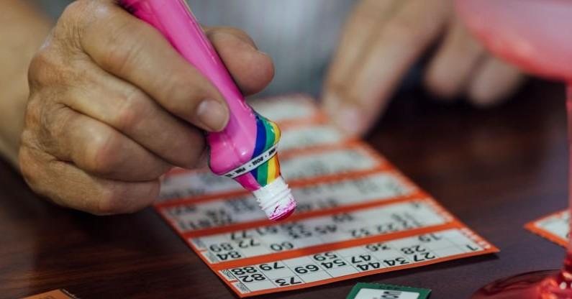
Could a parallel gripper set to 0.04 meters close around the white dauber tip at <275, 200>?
yes
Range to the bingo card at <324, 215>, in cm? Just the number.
62.2
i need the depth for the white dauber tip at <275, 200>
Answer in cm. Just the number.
52.8
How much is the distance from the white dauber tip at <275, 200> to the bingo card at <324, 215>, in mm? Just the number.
99
